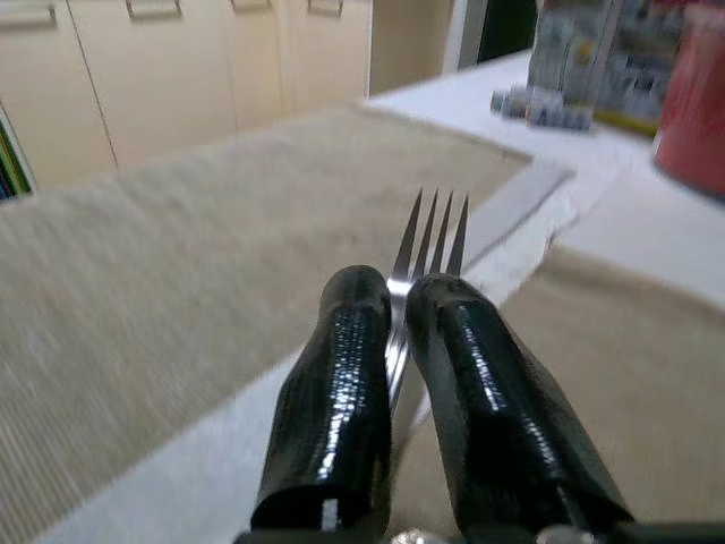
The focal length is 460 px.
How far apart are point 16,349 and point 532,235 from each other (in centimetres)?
20.2

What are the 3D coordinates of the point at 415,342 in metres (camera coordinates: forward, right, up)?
(0.100, 0.012, -0.017)

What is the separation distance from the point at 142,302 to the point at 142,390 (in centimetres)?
4.1

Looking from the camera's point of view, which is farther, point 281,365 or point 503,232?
point 503,232

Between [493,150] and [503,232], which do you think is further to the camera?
[493,150]

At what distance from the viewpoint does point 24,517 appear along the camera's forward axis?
101 millimetres

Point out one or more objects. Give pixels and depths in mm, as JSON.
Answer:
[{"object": "fork", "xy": [426, 237], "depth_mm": 201}]

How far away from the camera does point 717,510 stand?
0.107 metres

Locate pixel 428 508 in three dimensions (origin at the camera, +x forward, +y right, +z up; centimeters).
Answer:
(10.3, 1.5, -5.5)

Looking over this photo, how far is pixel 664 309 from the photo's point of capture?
0.547 feet

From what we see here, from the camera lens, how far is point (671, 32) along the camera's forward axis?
293 mm

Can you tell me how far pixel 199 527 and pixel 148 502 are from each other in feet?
0.047

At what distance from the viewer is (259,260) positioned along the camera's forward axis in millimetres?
184

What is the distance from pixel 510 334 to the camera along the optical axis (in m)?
0.075

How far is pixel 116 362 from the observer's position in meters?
0.138

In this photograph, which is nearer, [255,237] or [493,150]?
[255,237]

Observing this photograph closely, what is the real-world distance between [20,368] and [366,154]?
20.4 cm

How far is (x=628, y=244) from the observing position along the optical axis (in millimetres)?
206
